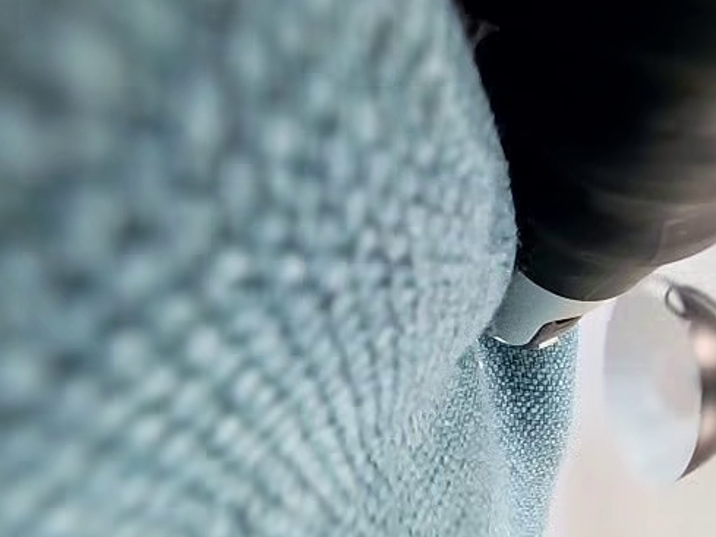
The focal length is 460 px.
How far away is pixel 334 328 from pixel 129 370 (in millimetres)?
26

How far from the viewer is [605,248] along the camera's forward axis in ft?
0.21

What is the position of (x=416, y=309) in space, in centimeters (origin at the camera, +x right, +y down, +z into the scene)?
(1.0, 0.7, 7.5)

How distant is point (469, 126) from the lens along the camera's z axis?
0.224 ft

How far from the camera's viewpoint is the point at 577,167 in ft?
0.19

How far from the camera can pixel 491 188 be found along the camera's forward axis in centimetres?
7.2

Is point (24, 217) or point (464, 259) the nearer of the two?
point (24, 217)

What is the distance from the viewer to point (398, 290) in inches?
2.83

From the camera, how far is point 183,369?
5.5cm

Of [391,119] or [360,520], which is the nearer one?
[391,119]

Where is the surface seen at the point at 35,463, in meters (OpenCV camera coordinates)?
(-0.031, 0.019, 0.048)

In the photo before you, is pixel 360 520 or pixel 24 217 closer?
pixel 24 217

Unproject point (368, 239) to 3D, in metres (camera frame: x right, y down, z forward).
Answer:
(0.002, -0.004, 0.066)

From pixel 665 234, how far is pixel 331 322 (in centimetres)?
4.7

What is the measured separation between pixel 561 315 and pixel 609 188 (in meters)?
0.04

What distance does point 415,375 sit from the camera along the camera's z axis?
7.9 cm

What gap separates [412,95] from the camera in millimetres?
57

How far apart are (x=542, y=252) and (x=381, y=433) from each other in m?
0.04

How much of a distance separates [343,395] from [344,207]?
1.15 inches

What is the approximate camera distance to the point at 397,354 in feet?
0.25
